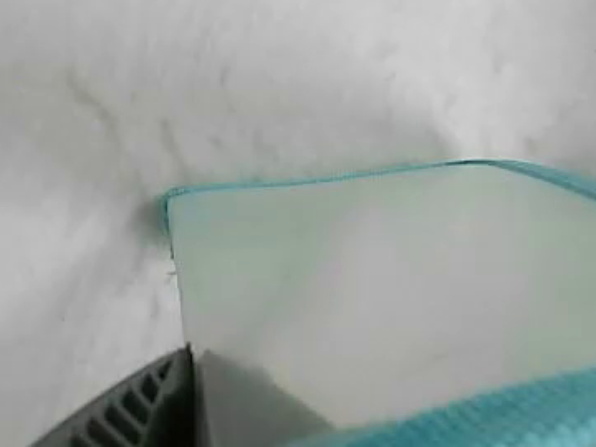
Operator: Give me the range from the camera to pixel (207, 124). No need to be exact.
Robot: 28 centimeters
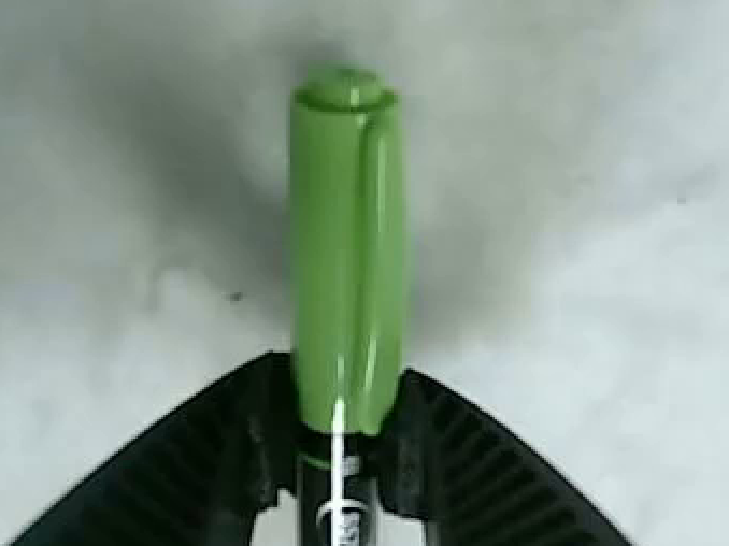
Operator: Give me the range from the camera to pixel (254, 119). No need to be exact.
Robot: 11 centimeters
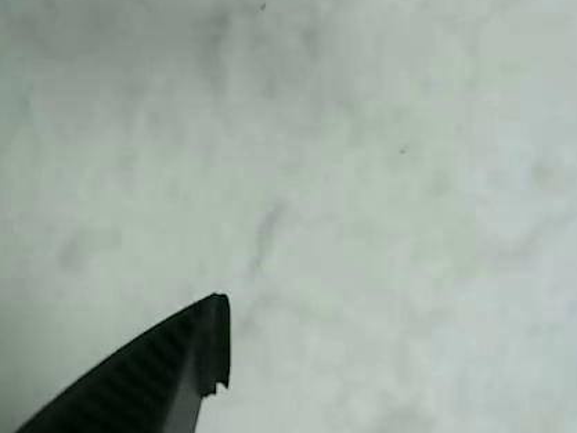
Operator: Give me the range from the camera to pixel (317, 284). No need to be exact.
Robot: 21 centimeters
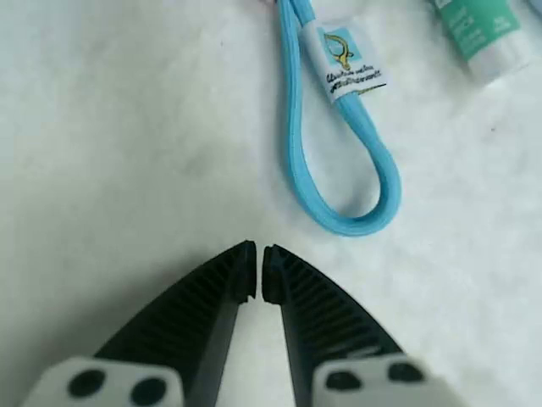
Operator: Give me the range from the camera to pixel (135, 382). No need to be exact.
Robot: 7 centimeters
